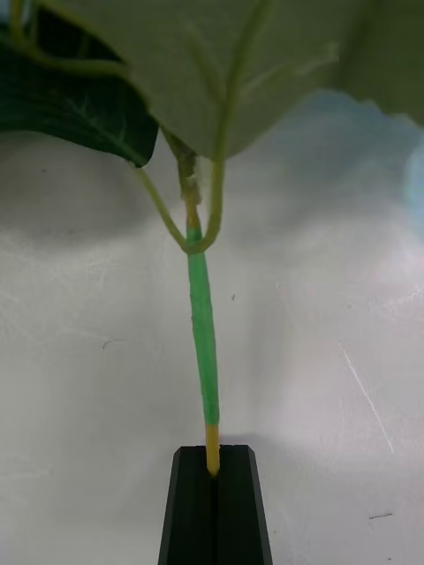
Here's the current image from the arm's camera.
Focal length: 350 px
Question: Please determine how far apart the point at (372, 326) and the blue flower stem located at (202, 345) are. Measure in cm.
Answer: 4.9

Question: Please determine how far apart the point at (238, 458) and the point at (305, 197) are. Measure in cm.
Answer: 7.4

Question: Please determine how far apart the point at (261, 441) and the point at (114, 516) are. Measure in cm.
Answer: 5.6

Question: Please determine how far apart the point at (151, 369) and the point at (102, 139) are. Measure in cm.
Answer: 6.6

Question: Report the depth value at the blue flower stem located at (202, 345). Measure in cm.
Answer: 10.4

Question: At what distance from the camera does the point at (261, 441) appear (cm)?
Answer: 10.6

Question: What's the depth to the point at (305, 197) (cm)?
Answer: 9.6

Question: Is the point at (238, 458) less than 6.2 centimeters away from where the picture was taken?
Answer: nope

